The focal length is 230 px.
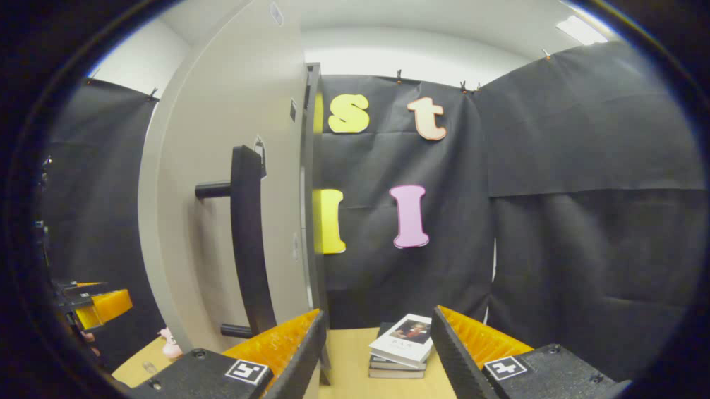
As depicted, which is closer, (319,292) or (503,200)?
(319,292)

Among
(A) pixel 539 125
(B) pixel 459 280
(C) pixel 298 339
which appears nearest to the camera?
(C) pixel 298 339

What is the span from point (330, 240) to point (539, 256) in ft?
2.801

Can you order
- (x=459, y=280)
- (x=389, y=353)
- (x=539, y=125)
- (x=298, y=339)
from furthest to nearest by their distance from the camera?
(x=459, y=280) > (x=539, y=125) > (x=389, y=353) > (x=298, y=339)

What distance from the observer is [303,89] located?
454mm

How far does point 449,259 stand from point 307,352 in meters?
0.958

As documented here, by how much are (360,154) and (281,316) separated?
34.00 inches

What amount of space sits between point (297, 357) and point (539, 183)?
38.56 inches

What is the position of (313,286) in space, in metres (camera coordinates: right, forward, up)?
(-0.087, 0.423, -0.199)

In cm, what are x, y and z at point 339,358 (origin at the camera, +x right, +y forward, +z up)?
(-5.9, 54.1, -56.0)

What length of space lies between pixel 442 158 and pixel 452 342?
3.324 ft

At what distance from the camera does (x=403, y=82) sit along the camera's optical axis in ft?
3.566

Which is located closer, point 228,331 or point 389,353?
point 228,331

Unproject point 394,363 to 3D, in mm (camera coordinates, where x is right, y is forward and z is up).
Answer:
(96, 434, -482)

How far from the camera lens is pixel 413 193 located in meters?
0.960

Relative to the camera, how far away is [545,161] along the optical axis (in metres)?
0.643

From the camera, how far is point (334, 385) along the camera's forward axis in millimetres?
413

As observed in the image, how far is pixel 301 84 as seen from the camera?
16.85 inches

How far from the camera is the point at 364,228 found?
908mm

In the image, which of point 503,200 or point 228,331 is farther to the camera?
point 503,200

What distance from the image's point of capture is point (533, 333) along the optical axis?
56.0 centimetres

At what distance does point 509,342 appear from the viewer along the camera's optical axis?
2.78 inches

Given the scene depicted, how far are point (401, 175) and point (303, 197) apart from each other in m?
0.638
